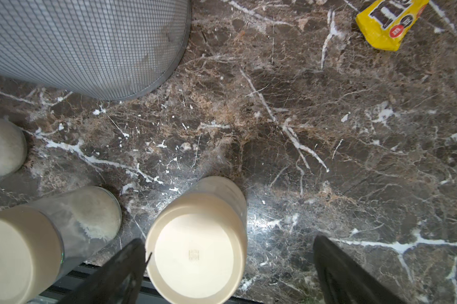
how far ahead of the gripper tips is the yellow candy packet near (x=387, y=21) along its axis
(1) 0.183 metres
(2) 0.084 metres
(1)

how far to strafe and how far to raise or lower to aim at the yellow candy packet near (x=387, y=21)
(1) 0.183 metres to the left, 0.122 metres up
(2) 0.183 metres to the right, 0.122 metres up
(3) 0.183 metres to the left, 0.122 metres down
(4) 0.183 metres to the right, 0.122 metres down
(2)

